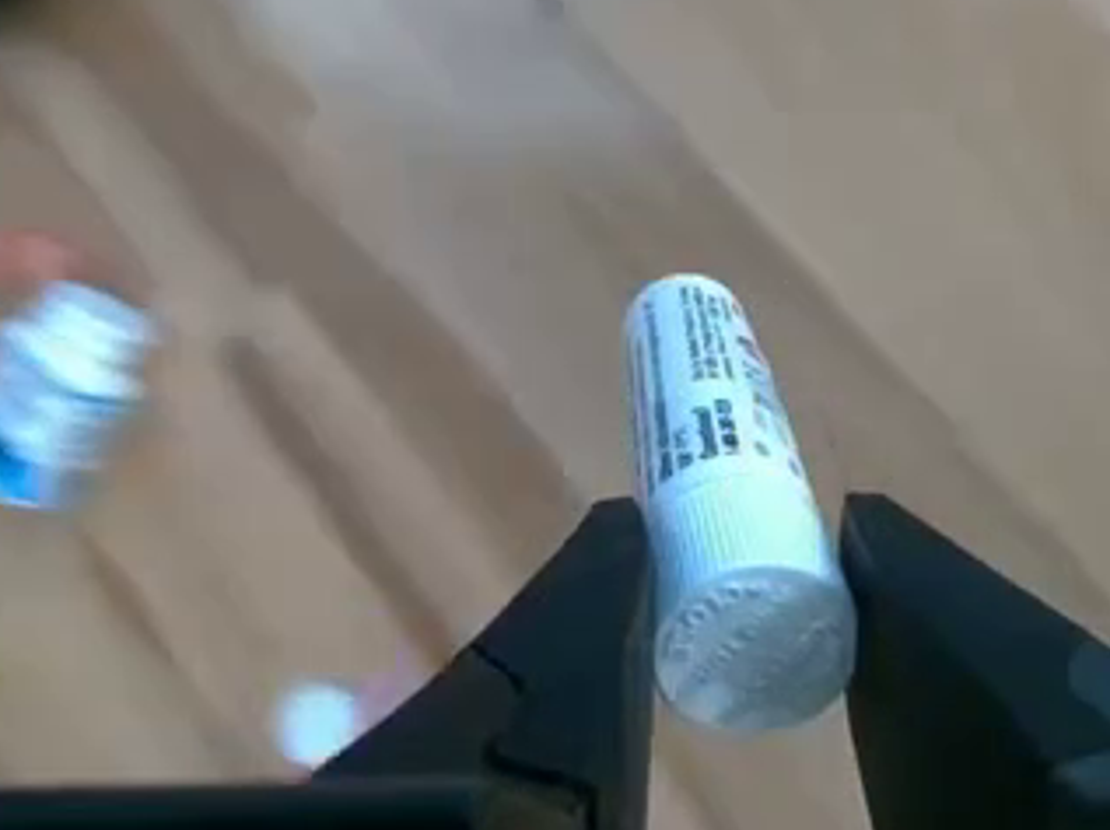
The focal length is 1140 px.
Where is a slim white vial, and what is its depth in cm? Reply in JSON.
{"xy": [747, 583], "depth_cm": 9.1}
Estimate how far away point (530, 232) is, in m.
0.429
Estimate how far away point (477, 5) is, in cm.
44.5
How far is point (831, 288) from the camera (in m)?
0.244
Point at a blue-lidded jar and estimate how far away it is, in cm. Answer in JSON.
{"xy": [47, 397], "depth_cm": 43.7}
